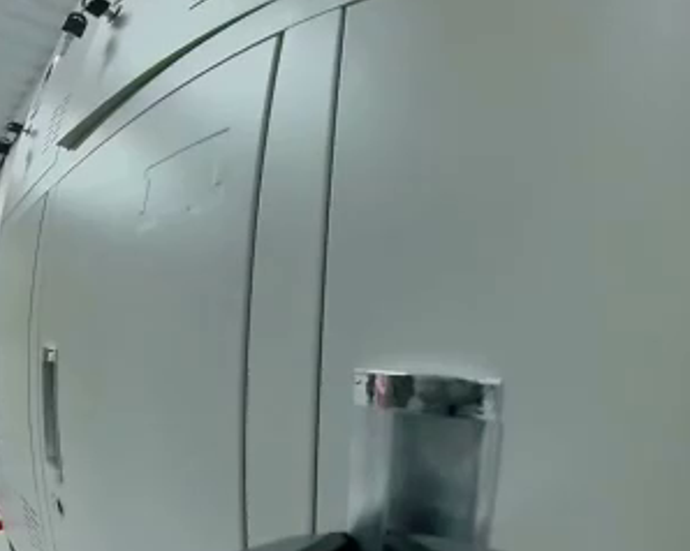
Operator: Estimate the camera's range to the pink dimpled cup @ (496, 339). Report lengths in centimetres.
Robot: I don't see a pink dimpled cup.
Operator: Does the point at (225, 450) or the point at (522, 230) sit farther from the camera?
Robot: the point at (225, 450)
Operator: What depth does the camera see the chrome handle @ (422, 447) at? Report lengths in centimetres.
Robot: 9.1 centimeters
